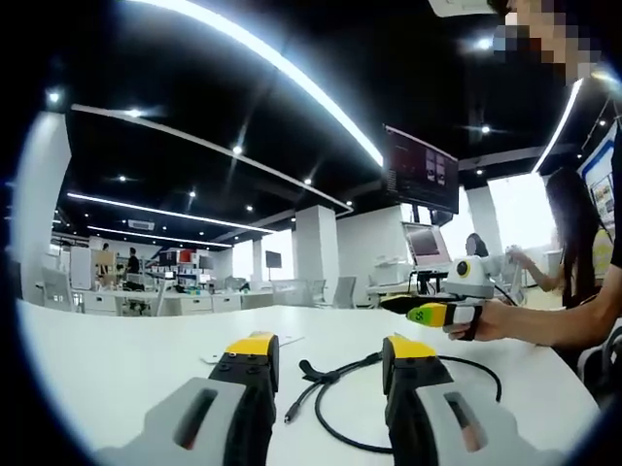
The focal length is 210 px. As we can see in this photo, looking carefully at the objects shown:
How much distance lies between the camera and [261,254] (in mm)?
6381

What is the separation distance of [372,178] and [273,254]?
98.38 inches

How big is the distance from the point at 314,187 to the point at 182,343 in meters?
3.727

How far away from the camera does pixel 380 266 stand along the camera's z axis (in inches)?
94.23

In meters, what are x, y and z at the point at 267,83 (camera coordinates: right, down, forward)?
(-0.666, -1.727, 1.715)

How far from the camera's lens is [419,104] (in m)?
1.994

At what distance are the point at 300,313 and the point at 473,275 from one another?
0.808 metres

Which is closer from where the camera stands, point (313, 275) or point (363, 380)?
point (363, 380)

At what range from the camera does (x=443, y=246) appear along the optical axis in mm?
1003

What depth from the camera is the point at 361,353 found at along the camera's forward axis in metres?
0.369

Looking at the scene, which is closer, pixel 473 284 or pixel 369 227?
pixel 473 284

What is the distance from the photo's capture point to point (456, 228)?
399.1 centimetres

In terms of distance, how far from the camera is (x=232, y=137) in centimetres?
245.9

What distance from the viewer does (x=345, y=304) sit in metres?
2.325

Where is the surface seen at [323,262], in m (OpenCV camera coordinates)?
(-0.097, 0.474, 4.247)

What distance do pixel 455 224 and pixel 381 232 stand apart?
1802 mm

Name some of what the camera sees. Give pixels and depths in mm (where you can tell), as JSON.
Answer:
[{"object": "ceiling", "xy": [244, 86], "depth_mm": 1683}, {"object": "desk", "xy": [117, 359]}, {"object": "charging cable", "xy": [336, 375]}, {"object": "Velcro strap", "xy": [313, 371], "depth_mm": 289}]

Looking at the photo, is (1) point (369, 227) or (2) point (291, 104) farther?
(1) point (369, 227)
